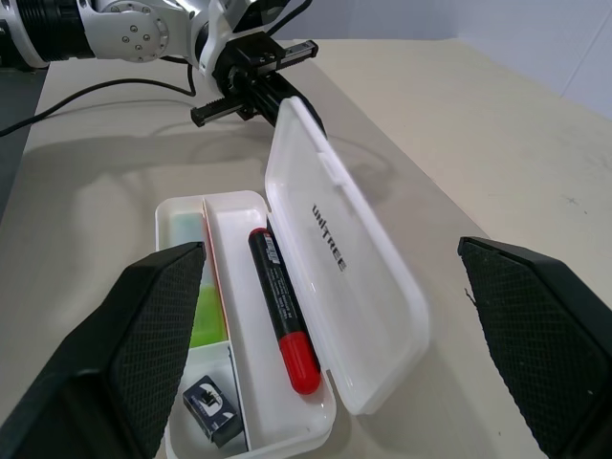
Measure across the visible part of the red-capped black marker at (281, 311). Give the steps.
Physical size ~ 1.9 cm
Edge pixels: (269, 315), (298, 306)
Apparent size = sqrt((298 - 269)**2 + (315 - 306)**2) = 30 px
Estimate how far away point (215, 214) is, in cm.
30.9
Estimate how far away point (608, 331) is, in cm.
6.0
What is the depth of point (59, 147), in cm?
35.5
